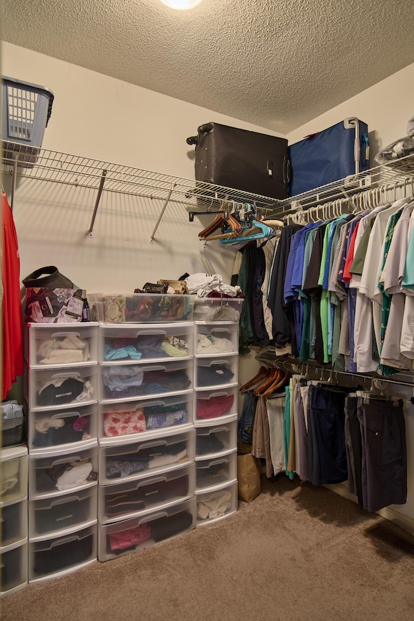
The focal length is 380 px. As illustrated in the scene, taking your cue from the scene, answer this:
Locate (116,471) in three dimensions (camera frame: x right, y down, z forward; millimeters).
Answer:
(-456, 806, 1904)

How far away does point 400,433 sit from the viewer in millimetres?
1932

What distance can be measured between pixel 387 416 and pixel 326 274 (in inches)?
30.8

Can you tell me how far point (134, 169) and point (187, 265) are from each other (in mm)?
750

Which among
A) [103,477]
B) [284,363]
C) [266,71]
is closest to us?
[103,477]

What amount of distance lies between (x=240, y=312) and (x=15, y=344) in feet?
4.23

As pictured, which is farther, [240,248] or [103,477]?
[240,248]

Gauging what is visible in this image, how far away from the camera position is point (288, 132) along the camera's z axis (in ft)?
9.80

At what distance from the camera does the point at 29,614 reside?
154 cm

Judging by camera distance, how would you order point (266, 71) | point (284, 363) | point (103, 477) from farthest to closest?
point (284, 363), point (266, 71), point (103, 477)

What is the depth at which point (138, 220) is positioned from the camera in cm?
239

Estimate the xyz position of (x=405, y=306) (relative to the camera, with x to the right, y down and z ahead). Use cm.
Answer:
(83, -1, 160)

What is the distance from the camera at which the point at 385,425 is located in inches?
75.4

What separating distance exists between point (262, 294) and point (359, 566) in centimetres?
154

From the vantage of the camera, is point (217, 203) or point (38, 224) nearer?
point (38, 224)

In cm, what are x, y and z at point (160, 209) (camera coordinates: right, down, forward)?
(-31, -66, 248)

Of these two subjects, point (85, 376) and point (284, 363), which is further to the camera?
point (284, 363)

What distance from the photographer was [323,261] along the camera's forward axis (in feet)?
6.40

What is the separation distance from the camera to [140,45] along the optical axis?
2035 millimetres

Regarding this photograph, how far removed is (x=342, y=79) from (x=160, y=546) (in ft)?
9.32

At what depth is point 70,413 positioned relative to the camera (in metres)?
1.81

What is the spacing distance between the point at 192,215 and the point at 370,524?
215 cm

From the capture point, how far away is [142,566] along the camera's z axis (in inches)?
70.7
